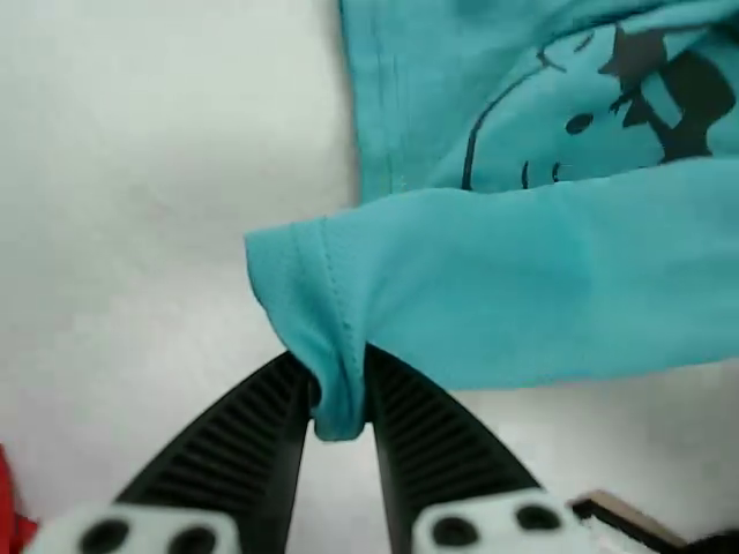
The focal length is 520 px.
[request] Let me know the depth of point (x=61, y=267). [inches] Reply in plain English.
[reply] The z-distance from the camera to point (x=61, y=267) is 9.8 in.
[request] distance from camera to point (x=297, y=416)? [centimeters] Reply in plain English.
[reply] From the lens, point (x=297, y=416) is about 10.7 cm away.
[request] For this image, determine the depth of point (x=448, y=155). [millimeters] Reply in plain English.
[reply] Relative to the camera, point (x=448, y=155) sits at a depth of 216 mm.
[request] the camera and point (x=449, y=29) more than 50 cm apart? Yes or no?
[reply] No
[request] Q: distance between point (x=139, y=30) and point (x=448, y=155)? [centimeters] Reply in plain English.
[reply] Between point (x=139, y=30) and point (x=448, y=155), the distance is 14.3 cm.
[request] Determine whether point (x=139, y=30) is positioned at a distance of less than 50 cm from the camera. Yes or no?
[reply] Yes
